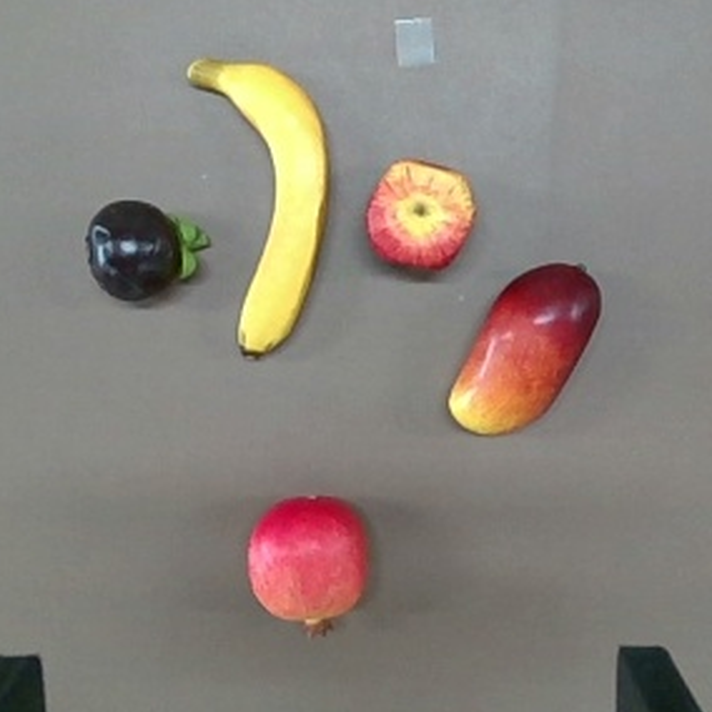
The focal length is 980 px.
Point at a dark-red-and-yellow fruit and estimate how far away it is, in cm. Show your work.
Position in the image: (537, 327)
Edges: (484, 435), (569, 265)
Apparent span = √((569 - 484)² + (435 - 265)²) = 190 px
Physical span ≈ 11.8 cm
Distance from the camera = focal length · physical span / apparent span = 980 · 11.8 / 190 = 60.9 cm
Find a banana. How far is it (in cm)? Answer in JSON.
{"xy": [267, 96], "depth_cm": 60.3}
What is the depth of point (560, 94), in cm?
63.1
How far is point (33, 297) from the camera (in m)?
0.639
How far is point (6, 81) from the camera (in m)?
0.629
